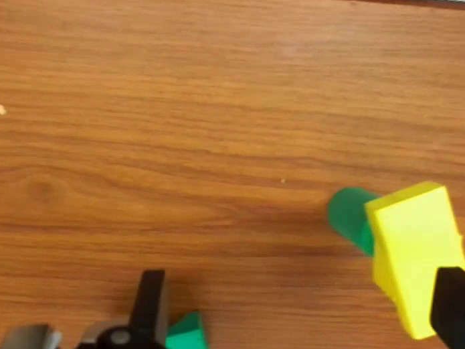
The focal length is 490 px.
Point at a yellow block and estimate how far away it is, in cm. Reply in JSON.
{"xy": [410, 216], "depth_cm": 20.0}
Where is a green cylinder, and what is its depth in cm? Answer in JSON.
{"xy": [348, 216], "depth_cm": 26.4}
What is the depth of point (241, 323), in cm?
31.8
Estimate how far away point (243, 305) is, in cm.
31.5
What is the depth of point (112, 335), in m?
0.113
